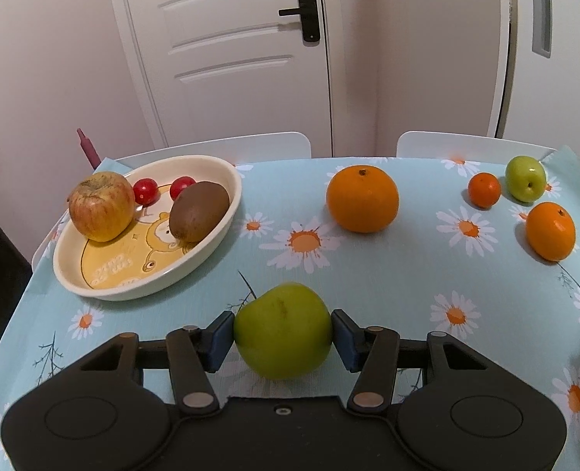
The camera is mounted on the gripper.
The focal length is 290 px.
Between the spot at pixel column 411, row 216 and the spot at pixel column 222, row 322, the one closer to the camera is the spot at pixel column 222, row 322.
The camera's distance to the spot at pixel column 135, row 80 comes out to 40 inches.
The spot at pixel column 135, row 80 and the spot at pixel column 507, row 325 are 55 inches apart.
The spot at pixel column 507, row 325 lies at roughly 6 inches from the camera.
From the viewpoint of this photo, the spot at pixel column 82, row 141 is 16 inches away.
